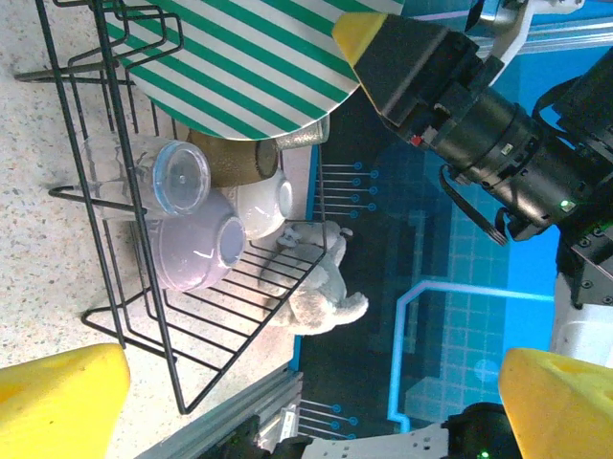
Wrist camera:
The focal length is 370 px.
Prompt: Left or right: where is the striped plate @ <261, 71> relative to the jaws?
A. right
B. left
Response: B

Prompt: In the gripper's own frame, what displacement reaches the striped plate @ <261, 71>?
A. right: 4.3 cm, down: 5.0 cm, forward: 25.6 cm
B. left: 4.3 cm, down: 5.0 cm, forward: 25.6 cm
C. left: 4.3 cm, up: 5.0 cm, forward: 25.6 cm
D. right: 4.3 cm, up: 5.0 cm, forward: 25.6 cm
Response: C

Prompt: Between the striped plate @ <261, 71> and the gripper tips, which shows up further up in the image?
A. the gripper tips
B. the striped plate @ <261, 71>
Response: B

